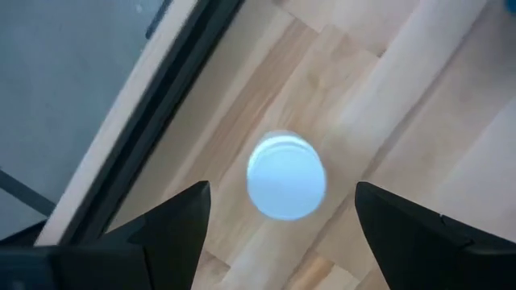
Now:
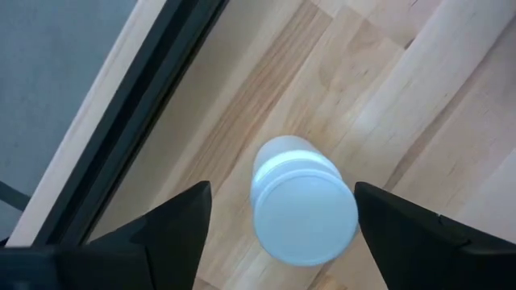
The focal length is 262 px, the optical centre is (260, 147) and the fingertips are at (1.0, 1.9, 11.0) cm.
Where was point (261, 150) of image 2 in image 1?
[258, 142]
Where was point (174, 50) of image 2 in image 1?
[187, 63]
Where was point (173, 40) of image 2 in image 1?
[187, 55]
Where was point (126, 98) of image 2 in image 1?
[148, 102]
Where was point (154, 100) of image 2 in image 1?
[170, 104]
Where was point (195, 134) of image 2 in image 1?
[202, 133]
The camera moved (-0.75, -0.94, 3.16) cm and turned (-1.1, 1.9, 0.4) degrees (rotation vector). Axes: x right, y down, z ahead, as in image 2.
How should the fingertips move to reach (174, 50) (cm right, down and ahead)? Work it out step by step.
Match in image 1: (187, 63)
Lens distortion: small
Without the rotation = (187, 63) rotated by (1.1, -1.9, -0.4) degrees = (176, 57)
Shift in y = 57 - 50 = 7 px, too small to triangulate
Depth by eye ≈ 13.9 cm
Right of the camera = (x - centre x) * depth / focal length = (174 - 260) * 13.9 / 262 = -4.6 cm
Down from the camera = (y - centre y) * depth / focal length = (50 - 147) * 13.9 / 262 = -5.1 cm
From the fingertips = (right, down, depth) - fingertips = (-4.6, -5.1, 13.9) - (1.0, 1.9, 11.0) = (-5.6, -7.0, 2.9) cm
Between the fingers? no
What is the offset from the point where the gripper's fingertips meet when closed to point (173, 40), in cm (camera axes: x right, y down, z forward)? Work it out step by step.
Match in image 1: (187, 55)
Lens distortion: small
Without the rotation = (187, 55) rotated by (1.1, -1.9, -0.4) degrees = (176, 49)
Shift in y = 49 - 40 = 9 px, too small to triangulate
Depth by eye ≈ 13.7 cm
Right of the camera = (x - centre x) * depth / focal length = (173 - 260) * 13.7 / 262 = -4.5 cm
Down from the camera = (y - centre y) * depth / focal length = (40 - 147) * 13.7 / 262 = -5.6 cm
From the fingertips = (right, down, depth) - fingertips = (-4.5, -5.6, 13.7) - (1.0, 1.9, 11.0) = (-5.5, -7.5, 2.7) cm
Between the fingers? no
